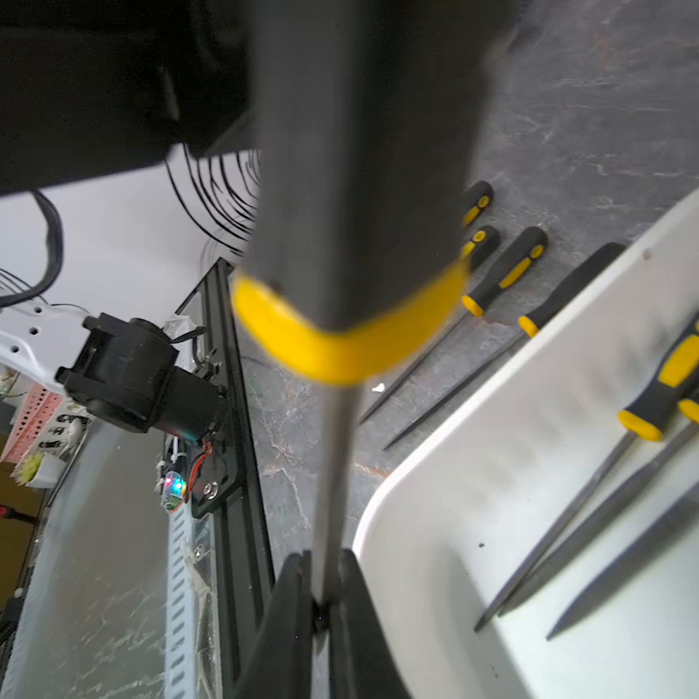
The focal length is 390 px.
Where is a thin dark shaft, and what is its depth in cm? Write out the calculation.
Location: (627, 440)
Opposite edges: (475, 630), (633, 432)
Size in the image = sqrt((633 - 475)^2 + (630 - 432)^2) = 253 px
Physical size: about 11.2 cm
Distance = focal length * physical size / size in the image = 390 * 11.2 / 253 = 17.3 cm
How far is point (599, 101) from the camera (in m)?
0.274
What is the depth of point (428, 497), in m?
0.189
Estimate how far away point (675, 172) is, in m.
0.218
